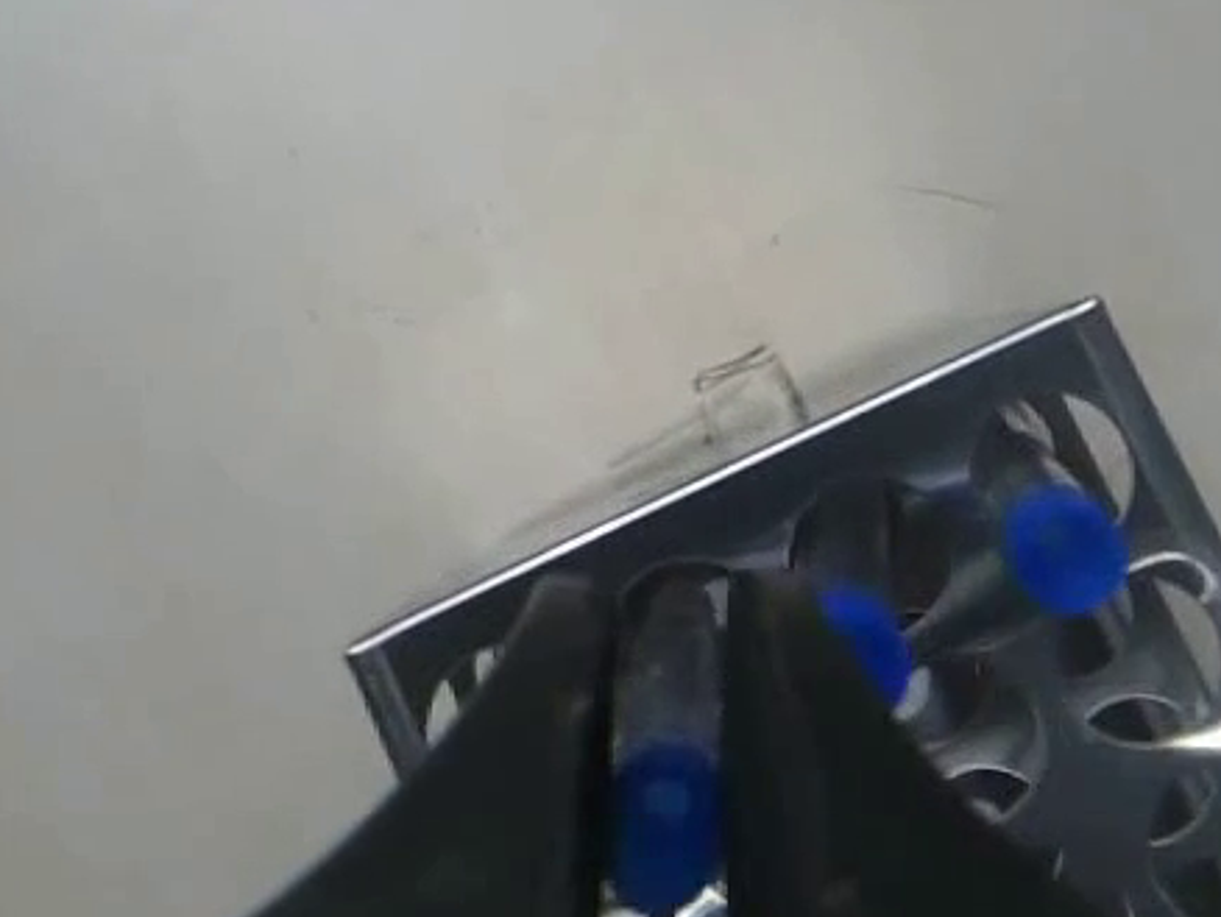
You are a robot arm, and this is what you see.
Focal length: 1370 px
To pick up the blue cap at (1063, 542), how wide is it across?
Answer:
0.012 m
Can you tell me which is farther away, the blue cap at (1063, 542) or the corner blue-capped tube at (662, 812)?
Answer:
The blue cap
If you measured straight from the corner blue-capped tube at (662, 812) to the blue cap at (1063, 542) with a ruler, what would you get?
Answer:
0.056 m
